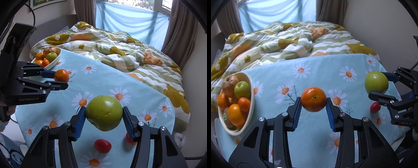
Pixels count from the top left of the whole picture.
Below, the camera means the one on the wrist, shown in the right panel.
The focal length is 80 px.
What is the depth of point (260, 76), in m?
0.212
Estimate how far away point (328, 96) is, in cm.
19.1
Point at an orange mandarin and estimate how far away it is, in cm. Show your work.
Location: (313, 99)
Endpoints: (300, 99), (326, 99)
Size in the image = 326 - 300 = 26 px
Physical size ≈ 3.4 cm
Depth = focal length × physical size / size in the image = 80 × 3.4 / 26 = 10.5 cm
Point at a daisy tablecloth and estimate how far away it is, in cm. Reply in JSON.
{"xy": [301, 80], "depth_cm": 21.2}
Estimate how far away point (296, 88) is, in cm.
19.9
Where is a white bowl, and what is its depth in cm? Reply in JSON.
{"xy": [251, 90], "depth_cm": 14.7}
